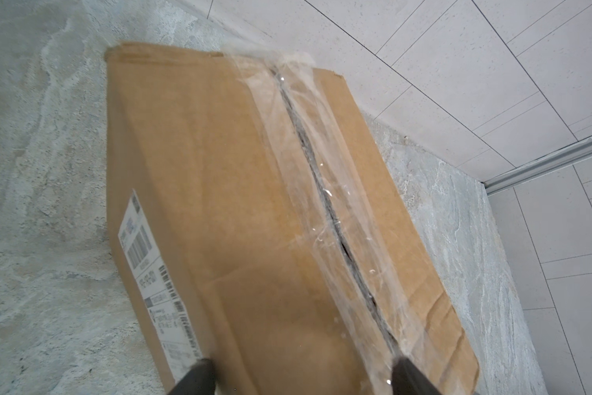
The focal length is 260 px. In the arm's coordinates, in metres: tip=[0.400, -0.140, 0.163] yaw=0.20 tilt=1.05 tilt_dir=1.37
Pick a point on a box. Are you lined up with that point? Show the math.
Box: at (256, 213)
Spot straight below the gripper: (300, 373)
Error right in the picture: about -0.025 m
Error up in the picture: about 0.050 m
Picture right, in the arm's axes = (cos(yaw), sin(yaw)) = (cos(0.20), sin(0.20)) = (0.980, 0.199)
Picture up, in the arm's axes = (-sin(yaw), cos(yaw)) = (-0.199, 0.980)
Move = error right * picture right + error up * picture up = -0.025 * (0.980, 0.199) + 0.050 * (-0.199, 0.980) = (-0.034, 0.044) m
New position = tip + move = (0.400, -0.140) + (-0.034, 0.044) = (0.366, -0.096) m
Distance to move = sqrt((-0.034)^2 + 0.044^2) = 0.056 m
Lined up (within 0.02 m)? 0.056 >= 0.02, so no
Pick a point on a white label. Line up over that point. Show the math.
White label: at (164, 305)
Spot straight below the gripper: (300, 373)
Error right in the picture: about -0.042 m
Error up in the picture: about 0.024 m
Picture right, in the arm's axes = (cos(yaw), sin(yaw)) = (cos(0.20), sin(0.20)) = (0.980, 0.199)
Picture up, in the arm's axes = (-sin(yaw), cos(yaw)) = (-0.199, 0.980)
Move = error right * picture right + error up * picture up = -0.042 * (0.980, 0.199) + 0.024 * (-0.199, 0.980) = (-0.046, 0.015) m
New position = tip + move = (0.400, -0.140) + (-0.046, 0.015) = (0.354, -0.125) m
Distance to move = sqrt((-0.046)^2 + 0.015^2) = 0.048 m
Already lined up (within 0.02 m)? 0.048 >= 0.02, so no
